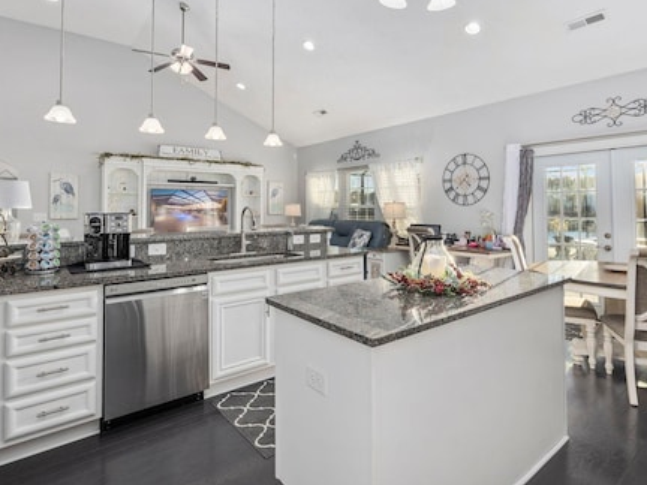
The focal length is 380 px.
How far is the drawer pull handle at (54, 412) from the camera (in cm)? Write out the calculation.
Endpoints: (36, 416), (69, 407)
Real span: about 18.7 cm
Span in pixels = sqrt((69 - 36)^2 + (416 - 407)^2) = 34 px
Depth = focal length * real span / span in pixels = 380 * 18.7 / 34 = 209.0 cm
